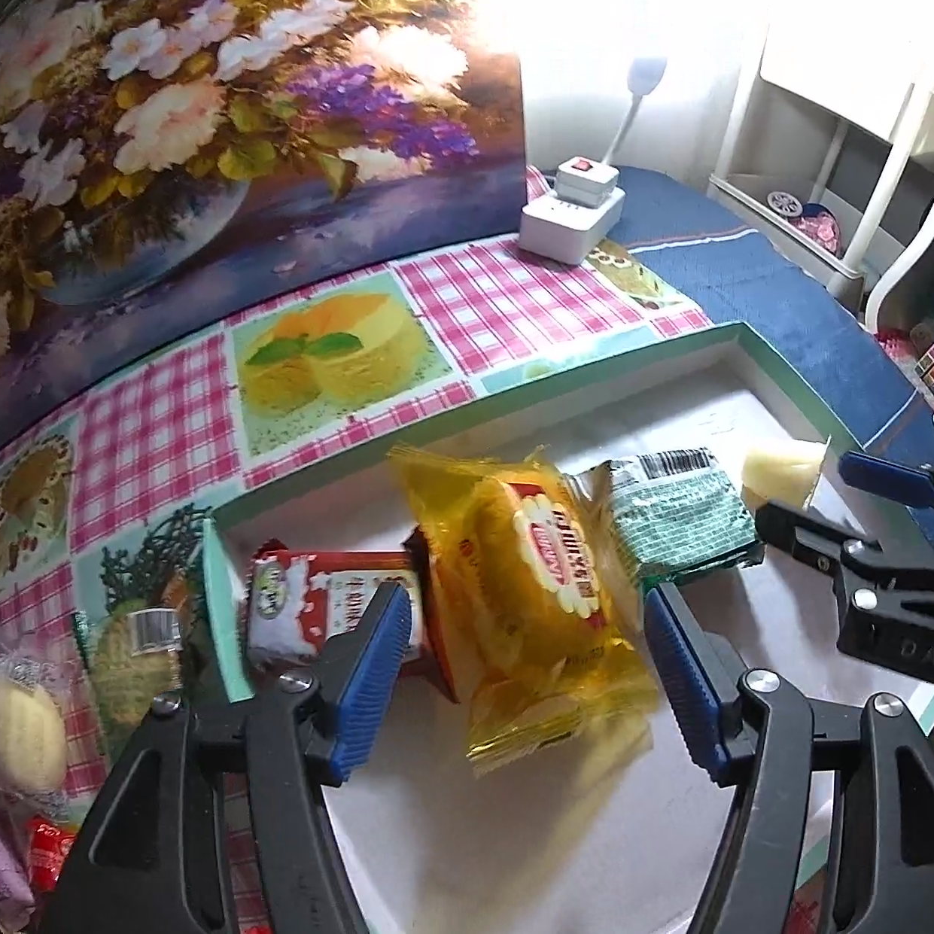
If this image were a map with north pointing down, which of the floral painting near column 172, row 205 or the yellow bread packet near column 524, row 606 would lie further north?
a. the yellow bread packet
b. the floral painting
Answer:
a
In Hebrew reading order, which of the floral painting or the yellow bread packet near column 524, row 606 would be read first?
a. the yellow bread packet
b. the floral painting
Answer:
a
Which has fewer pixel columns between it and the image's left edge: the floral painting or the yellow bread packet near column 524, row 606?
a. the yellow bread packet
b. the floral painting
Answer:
b
